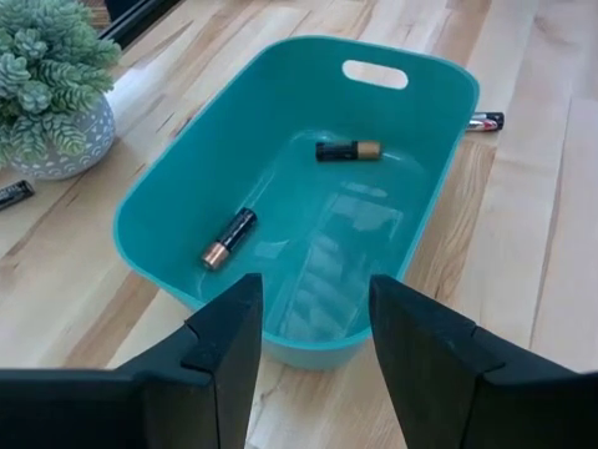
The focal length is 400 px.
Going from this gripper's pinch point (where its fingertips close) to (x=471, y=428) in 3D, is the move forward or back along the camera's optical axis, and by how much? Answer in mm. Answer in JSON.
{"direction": "back", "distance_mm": 49}

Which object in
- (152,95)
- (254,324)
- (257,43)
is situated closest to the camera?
(254,324)

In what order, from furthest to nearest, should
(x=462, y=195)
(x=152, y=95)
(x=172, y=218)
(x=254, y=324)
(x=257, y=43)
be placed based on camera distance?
(x=257, y=43), (x=152, y=95), (x=462, y=195), (x=172, y=218), (x=254, y=324)

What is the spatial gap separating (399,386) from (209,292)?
189 mm

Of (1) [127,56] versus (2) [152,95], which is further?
(1) [127,56]

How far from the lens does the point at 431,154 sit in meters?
0.29

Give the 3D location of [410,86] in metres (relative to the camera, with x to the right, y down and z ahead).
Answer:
(0.074, -0.092, 0.275)

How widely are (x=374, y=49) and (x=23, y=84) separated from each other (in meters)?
0.23

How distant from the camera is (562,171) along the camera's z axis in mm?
302

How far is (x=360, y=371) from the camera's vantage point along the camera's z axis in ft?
0.74

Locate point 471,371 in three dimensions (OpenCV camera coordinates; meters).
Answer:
(0.026, 0.022, 0.062)

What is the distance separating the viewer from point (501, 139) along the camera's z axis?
326 mm

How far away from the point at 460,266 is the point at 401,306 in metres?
0.19

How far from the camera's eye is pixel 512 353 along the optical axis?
0.223 ft

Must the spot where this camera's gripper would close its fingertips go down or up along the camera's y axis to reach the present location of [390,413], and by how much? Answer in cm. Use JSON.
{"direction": "down", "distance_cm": 7.9}

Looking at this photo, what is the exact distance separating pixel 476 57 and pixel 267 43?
0.693 ft

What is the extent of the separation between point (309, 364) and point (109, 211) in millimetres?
205

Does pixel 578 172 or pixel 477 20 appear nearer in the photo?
pixel 578 172

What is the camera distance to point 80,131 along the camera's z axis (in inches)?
11.46

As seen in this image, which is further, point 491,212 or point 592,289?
point 491,212

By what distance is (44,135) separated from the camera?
0.872 ft

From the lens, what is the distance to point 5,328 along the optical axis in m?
0.26

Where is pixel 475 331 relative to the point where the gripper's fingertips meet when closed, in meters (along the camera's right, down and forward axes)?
(0.028, 0.000, -0.034)

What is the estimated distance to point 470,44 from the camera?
1.330 ft

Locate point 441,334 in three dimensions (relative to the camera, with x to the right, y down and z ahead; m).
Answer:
(0.025, 0.020, 0.073)

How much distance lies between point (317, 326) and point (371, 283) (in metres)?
0.15

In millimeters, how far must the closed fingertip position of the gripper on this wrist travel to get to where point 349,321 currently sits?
140
